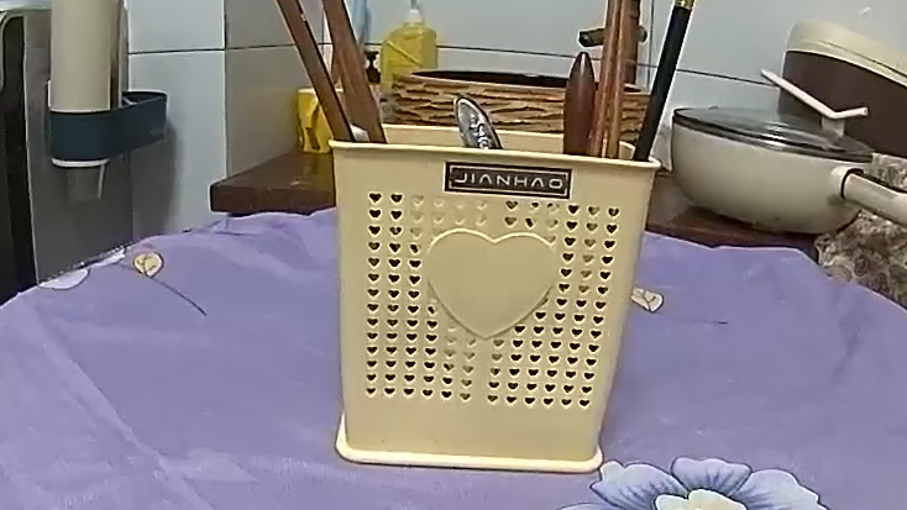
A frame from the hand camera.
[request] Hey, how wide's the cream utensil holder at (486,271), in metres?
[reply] Around 0.131 m across.
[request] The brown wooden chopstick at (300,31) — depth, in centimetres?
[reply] Looks like 29.2 cm.
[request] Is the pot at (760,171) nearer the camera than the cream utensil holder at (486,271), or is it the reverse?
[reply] The cream utensil holder is nearer the lens.
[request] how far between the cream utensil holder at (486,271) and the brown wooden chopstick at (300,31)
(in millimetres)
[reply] Somewhere around 129 mm.
